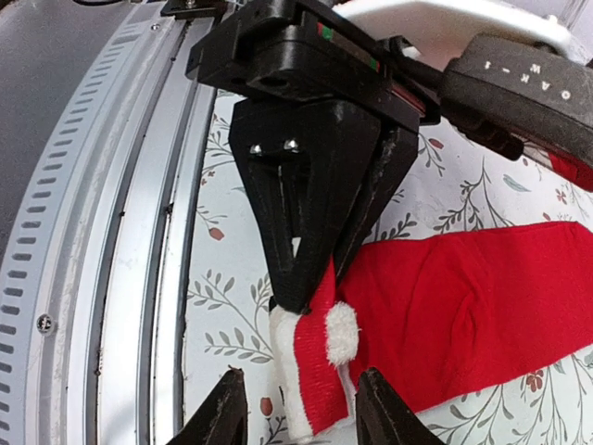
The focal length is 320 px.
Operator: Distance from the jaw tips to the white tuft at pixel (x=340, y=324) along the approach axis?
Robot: about 1.6 centimeters
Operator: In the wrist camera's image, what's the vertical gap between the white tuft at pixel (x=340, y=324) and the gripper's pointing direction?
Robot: up by 1.1 centimeters
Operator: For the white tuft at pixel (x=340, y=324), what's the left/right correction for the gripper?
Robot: right by 1.3 centimeters
